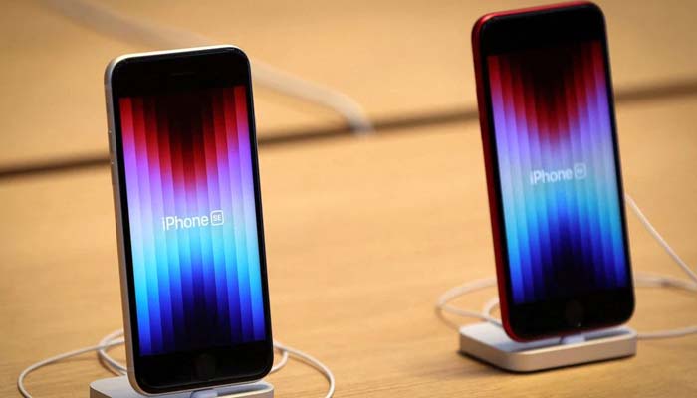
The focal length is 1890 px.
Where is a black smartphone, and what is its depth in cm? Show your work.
Position in the image: (188, 219)
Edges: (176, 52), (200, 386)
Size in the image = √((200 - 176)² + (386 - 52)²) = 335 px
Physical size ≈ 13.5 cm
Distance from the camera = focal length × physical size / size in the image = 1890 × 13.5 / 335 = 76.2 cm
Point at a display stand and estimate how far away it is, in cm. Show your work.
Position in the image: (546, 348)
Edges: (460, 348), (635, 348)
Size in the image = 635 - 460 = 175 px
Physical size ≈ 7.5 cm
Distance from the camera = focal length × physical size / size in the image = 1890 × 7.5 / 175 = 81.0 cm
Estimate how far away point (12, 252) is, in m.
0.984
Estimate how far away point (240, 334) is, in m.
0.767
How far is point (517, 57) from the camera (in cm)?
80.7
